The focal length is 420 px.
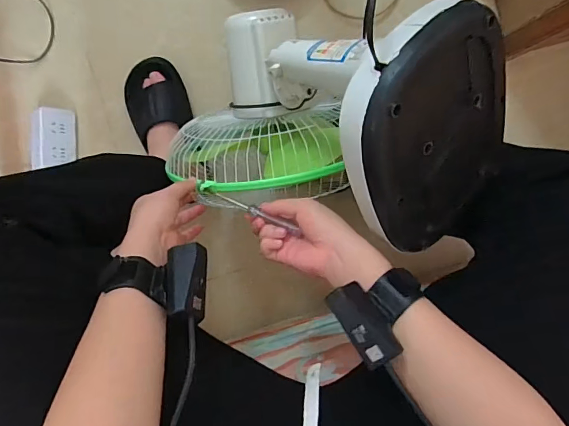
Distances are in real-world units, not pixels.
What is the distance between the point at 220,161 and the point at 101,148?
266 mm

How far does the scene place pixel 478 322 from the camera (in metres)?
0.491

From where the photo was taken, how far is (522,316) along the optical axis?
1.525ft

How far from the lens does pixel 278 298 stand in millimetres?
844

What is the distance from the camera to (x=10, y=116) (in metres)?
0.724

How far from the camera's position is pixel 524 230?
0.470 metres

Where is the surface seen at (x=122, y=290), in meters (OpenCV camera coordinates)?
(-0.139, 0.066, 0.357)

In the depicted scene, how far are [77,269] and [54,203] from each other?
0.075 meters

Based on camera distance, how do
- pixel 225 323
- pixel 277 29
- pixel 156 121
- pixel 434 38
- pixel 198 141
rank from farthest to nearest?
1. pixel 225 323
2. pixel 156 121
3. pixel 198 141
4. pixel 277 29
5. pixel 434 38

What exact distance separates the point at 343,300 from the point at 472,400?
0.120 meters

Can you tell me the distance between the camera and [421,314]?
1.190 ft

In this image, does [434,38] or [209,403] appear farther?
[209,403]

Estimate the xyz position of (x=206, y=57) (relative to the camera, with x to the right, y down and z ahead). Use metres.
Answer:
(-0.142, -0.283, 0.759)

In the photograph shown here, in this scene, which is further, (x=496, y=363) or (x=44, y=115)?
(x=44, y=115)

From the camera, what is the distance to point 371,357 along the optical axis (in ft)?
1.117

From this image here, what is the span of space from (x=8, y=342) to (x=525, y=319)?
0.514 metres

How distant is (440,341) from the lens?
346 mm

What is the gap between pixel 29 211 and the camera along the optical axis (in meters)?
0.396

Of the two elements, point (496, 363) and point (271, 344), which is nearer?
point (496, 363)

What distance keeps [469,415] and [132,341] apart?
26.5cm

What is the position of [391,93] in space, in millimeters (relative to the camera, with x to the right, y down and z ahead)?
(82, -92, 320)

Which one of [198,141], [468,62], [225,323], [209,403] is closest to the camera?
[468,62]
